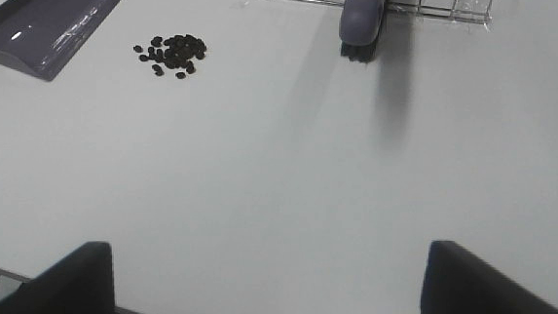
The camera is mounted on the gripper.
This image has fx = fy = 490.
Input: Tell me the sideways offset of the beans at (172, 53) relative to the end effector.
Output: Left 0.094 meters.
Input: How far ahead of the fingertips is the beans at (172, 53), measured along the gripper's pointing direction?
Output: 0.430 meters.
